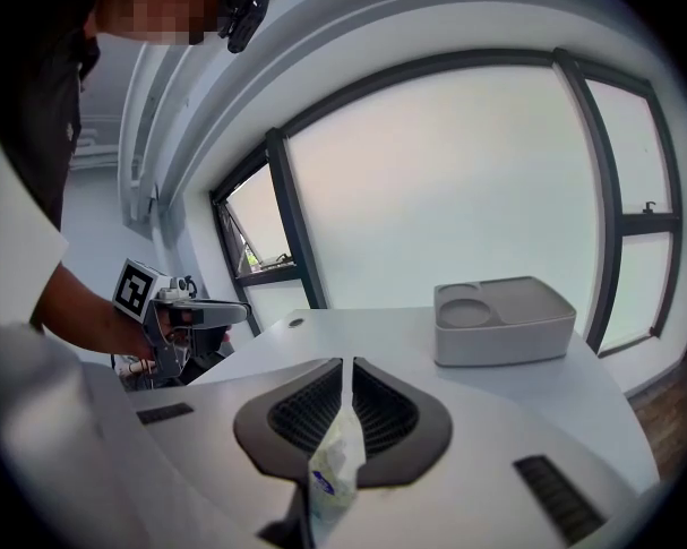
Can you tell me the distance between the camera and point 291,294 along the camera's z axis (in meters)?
1.258

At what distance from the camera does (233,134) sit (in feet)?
2.369

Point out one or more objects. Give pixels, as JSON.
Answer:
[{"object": "pack", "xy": [334, 470]}]

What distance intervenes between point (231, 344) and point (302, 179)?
5.078ft

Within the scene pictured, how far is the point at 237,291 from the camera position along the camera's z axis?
1493 mm

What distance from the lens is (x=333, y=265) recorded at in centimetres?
102.4

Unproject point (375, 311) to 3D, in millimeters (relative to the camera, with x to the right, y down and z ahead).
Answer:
(101, 120, 534)

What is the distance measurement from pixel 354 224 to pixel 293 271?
0.481 meters

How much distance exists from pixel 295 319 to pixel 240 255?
1245 millimetres

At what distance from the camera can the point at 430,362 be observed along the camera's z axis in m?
0.278

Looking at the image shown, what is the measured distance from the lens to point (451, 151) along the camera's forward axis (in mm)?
577

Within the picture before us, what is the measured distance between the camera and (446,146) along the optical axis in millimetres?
578

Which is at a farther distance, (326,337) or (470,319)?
(326,337)

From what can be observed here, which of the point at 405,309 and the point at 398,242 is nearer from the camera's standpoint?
the point at 405,309

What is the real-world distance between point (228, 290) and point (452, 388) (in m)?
1.737

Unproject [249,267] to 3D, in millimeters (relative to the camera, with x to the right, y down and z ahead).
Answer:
(-931, -68, 1581)

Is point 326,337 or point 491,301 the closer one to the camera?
point 491,301

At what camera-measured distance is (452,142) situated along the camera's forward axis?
560 mm
